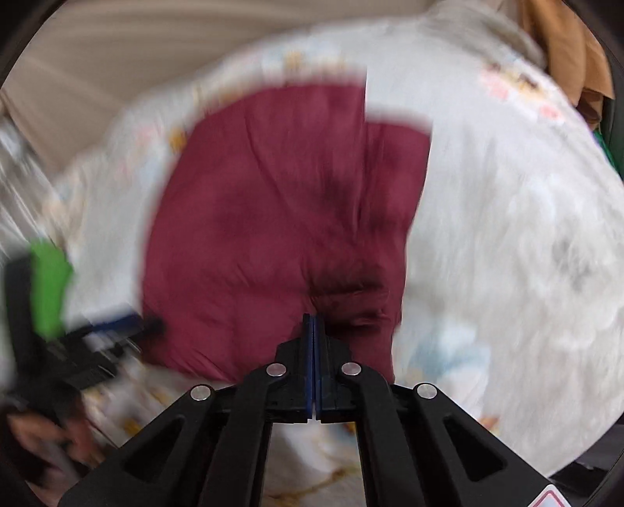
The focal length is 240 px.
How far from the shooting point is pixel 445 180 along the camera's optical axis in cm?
23.8

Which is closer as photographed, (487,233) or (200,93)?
(487,233)

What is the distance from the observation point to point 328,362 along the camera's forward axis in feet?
0.264

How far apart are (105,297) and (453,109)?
634 mm

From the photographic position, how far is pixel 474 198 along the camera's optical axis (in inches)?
8.56

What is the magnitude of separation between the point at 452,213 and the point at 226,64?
619 mm

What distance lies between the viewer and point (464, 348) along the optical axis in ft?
0.566

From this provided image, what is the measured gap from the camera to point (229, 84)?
0.447 metres

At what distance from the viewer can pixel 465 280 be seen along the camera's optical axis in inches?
7.65

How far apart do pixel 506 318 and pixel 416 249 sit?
11.6 cm

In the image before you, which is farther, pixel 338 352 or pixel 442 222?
pixel 442 222

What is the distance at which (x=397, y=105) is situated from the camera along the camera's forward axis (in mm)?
293

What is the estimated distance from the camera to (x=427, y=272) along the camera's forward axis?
0.692ft

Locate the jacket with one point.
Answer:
[272,215]

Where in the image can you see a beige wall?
(116, 46)

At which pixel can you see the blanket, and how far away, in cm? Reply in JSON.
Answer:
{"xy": [507, 233], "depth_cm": 19.2}

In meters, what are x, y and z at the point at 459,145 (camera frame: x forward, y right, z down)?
(0.241, 0.191, -0.151)

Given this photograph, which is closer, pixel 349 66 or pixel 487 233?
pixel 487 233

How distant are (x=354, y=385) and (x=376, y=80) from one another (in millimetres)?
444

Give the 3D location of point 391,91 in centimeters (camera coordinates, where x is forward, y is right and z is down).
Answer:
(30.3, 12.9, -27.7)
